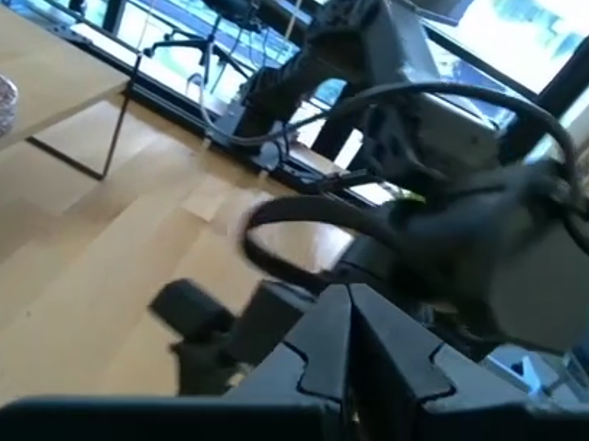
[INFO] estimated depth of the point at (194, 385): 9.6 inches
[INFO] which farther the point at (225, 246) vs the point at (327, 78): the point at (225, 246)
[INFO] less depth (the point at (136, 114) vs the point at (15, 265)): the point at (15, 265)
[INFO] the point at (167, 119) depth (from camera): 31.4 inches
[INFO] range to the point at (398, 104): 10.6 inches
